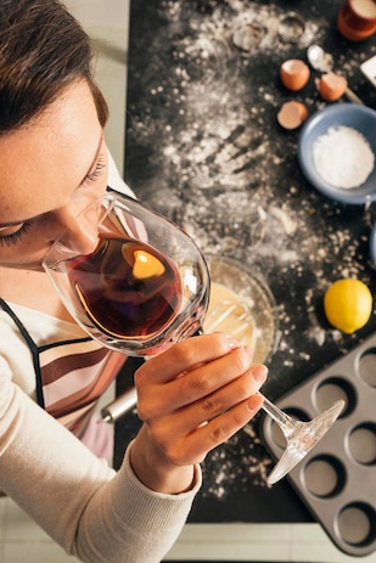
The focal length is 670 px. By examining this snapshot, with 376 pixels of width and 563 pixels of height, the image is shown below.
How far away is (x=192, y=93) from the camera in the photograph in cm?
134

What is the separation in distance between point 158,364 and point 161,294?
5.8 inches

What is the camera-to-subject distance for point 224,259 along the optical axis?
126 centimetres

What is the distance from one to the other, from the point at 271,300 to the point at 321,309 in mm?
95

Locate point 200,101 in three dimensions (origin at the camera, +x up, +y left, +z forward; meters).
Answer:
(0.37, -0.02, 1.34)

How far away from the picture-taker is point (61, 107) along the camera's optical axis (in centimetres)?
67

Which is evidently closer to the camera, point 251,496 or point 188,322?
point 188,322

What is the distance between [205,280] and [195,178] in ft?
1.78

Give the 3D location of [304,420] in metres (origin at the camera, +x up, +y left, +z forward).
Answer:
(-0.24, -0.20, 1.16)

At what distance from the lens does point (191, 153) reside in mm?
1314

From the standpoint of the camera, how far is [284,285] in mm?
1261

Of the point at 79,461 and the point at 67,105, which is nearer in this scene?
the point at 67,105

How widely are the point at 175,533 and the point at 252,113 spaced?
31.8 inches

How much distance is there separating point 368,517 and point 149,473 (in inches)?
20.7

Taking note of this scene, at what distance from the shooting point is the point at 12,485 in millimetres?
914

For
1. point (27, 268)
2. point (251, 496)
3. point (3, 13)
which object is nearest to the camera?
point (3, 13)

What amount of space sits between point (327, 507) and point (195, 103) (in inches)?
31.5

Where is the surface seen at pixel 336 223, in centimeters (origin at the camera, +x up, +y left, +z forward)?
(11, -29, 129)

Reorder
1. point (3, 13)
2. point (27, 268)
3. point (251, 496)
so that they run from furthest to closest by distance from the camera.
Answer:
point (251, 496) → point (27, 268) → point (3, 13)

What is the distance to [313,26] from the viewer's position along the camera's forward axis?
1.36 meters

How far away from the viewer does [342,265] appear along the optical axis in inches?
49.9

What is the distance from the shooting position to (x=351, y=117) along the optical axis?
1.29 metres

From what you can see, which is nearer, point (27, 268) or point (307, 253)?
point (27, 268)
